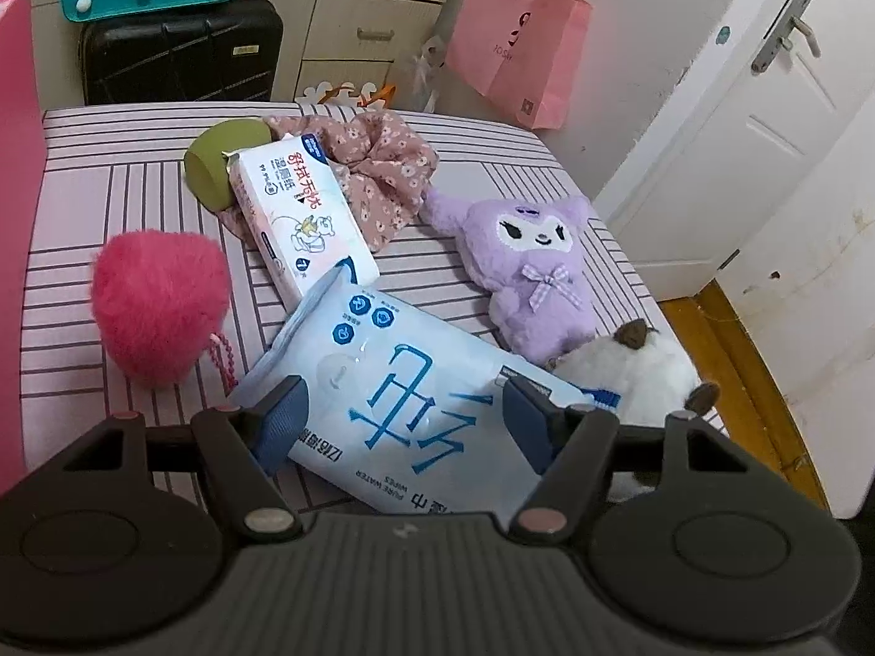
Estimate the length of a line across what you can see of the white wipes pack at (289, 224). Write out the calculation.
Actual size ≈ 4.5 cm
Edges: (254, 241), (346, 198)
Size in the image = sqrt((346 - 254)^2 + (241 - 198)^2) = 102 px
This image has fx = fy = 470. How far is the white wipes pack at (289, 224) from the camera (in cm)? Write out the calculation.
Depth = focal length * actual size / size in the image = 470 * 4.5 / 102 = 20.7 cm
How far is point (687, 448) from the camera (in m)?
0.075
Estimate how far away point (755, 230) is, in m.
1.183
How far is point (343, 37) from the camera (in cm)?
97.5
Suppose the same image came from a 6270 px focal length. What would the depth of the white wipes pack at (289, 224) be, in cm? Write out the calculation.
Depth = focal length * actual size / size in the image = 6270 * 4.5 / 102 = 276.6 cm
